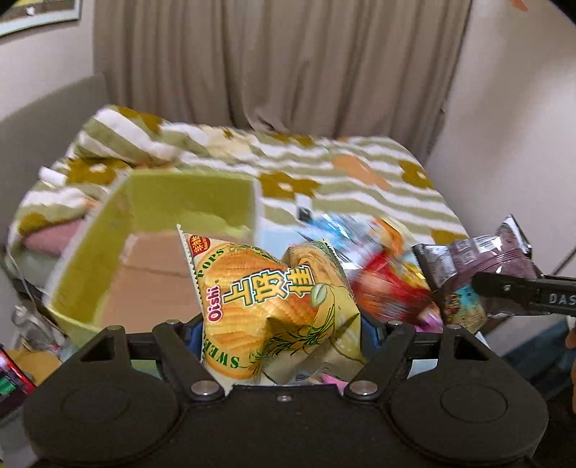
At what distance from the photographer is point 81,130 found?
1019 millimetres

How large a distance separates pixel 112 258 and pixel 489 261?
513 millimetres

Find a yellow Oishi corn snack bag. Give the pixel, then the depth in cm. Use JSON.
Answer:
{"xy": [266, 299], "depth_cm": 10.7}

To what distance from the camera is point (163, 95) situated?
53.04 inches

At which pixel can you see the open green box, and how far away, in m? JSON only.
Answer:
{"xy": [158, 226], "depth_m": 0.483}

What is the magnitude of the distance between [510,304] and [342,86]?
1543mm

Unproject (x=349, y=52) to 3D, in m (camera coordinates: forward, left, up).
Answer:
(1.172, -0.361, 1.099)

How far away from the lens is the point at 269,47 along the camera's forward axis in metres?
1.127

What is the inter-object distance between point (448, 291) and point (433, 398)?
22.7cm

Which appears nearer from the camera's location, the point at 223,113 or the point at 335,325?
the point at 335,325

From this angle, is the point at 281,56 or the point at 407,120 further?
the point at 407,120

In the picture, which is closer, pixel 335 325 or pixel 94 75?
pixel 335 325

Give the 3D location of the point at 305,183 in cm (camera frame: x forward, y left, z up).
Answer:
(105.9, -8.4, 26.4)

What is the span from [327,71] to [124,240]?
138.1 centimetres

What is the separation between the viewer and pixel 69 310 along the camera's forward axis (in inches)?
10.15

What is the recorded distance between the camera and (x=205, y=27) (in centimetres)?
104.5

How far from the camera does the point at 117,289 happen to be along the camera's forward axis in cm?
38.0

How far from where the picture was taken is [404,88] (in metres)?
1.307

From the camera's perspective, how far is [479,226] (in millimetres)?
1081
